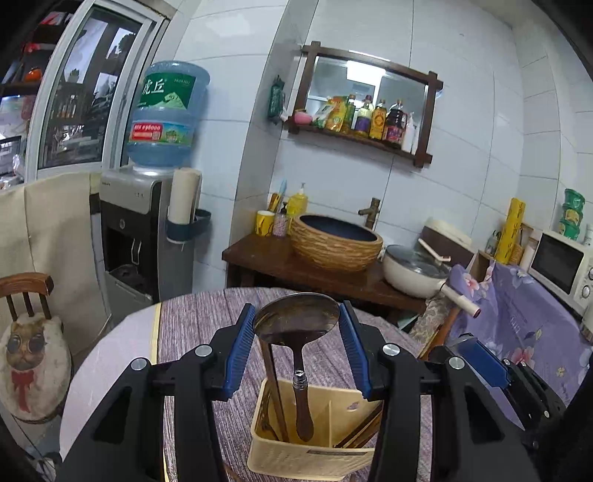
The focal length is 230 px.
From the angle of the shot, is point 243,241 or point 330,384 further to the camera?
point 243,241

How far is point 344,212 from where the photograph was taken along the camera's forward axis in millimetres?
1138

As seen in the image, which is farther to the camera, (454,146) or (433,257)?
(454,146)

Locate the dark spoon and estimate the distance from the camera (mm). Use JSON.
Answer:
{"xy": [296, 322], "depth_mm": 113}

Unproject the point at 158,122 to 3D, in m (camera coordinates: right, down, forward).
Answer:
(-0.439, -0.400, 0.535)

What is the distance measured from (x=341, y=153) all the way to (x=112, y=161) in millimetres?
1066

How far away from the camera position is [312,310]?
0.370 ft

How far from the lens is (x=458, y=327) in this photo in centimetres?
64.6

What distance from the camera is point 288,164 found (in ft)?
3.668

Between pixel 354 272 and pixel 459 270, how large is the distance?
0.447 meters

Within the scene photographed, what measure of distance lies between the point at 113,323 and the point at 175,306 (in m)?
0.712

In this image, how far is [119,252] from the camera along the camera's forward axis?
68.9 cm

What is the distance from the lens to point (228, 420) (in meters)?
0.249

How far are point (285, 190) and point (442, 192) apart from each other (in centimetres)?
84.7

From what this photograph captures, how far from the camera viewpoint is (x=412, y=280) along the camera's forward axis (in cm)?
71.4

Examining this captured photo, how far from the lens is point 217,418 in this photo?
0.812 feet

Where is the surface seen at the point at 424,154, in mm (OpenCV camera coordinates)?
(631, -465, 927)

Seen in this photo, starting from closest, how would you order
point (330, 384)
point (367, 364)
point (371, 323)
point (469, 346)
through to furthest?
1. point (367, 364)
2. point (469, 346)
3. point (330, 384)
4. point (371, 323)
